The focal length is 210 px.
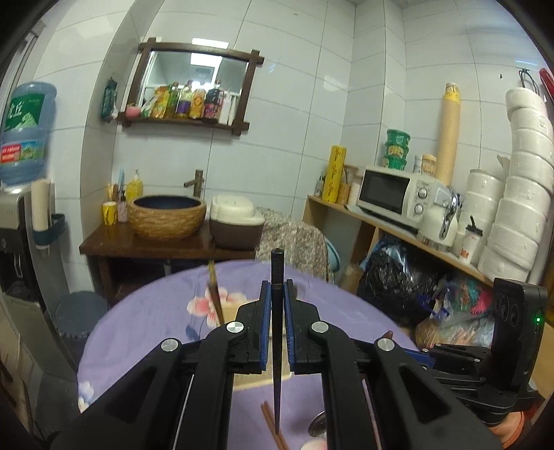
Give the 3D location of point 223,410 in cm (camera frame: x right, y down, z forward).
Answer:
(-1.6, 5.2, 4.4)

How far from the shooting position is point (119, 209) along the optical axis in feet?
2.85

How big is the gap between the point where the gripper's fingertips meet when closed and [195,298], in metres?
0.46

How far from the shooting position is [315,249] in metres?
1.03

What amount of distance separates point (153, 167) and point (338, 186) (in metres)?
1.11

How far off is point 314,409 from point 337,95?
168.8 centimetres

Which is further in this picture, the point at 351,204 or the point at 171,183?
the point at 351,204

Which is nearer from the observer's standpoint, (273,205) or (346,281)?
(346,281)

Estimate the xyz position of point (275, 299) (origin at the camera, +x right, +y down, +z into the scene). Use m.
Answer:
(-0.002, 0.037, 0.113)

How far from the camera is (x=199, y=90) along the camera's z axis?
0.89 m

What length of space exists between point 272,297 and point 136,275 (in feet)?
3.66

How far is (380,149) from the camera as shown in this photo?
1.11 meters

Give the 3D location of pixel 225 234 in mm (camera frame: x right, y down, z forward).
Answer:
(-205, 7, 819)

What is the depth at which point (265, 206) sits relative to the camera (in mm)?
1366

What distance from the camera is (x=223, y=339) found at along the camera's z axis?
7.1 centimetres

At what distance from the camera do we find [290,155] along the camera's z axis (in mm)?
1314

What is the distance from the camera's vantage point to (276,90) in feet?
3.68

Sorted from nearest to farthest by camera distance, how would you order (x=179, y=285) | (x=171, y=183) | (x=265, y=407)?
1. (x=265, y=407)
2. (x=179, y=285)
3. (x=171, y=183)

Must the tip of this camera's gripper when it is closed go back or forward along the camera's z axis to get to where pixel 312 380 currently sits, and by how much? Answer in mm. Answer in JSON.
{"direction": "forward", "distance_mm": 203}

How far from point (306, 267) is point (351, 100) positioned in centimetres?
122.6

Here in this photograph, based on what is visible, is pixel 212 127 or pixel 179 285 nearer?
pixel 179 285

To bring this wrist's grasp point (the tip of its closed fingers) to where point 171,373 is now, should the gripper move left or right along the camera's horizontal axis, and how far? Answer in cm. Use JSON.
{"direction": "left", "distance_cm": 3.6}

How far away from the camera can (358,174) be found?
1.18 meters

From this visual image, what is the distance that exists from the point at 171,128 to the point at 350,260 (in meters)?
1.33

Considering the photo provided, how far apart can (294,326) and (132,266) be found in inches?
48.31

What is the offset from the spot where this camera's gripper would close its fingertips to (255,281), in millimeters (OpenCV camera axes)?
(-68, 115, 508)

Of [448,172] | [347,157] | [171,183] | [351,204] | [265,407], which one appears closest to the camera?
[265,407]
